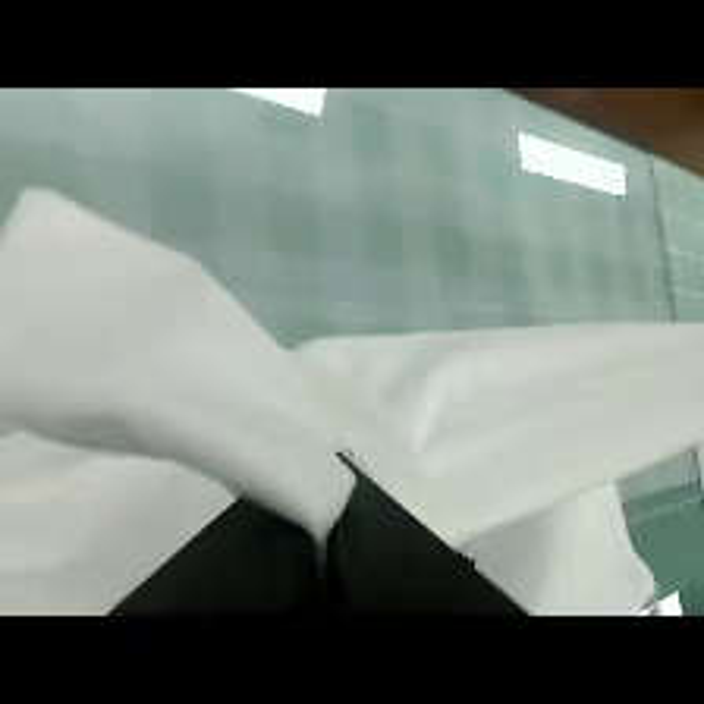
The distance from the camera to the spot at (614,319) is 71.8 centimetres.
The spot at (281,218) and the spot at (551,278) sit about 29.7 centimetres from each other.
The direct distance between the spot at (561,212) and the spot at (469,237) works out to 14.8 centimetres.
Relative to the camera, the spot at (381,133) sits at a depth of 51.8 centimetres.
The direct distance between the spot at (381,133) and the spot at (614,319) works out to 33.0 centimetres.
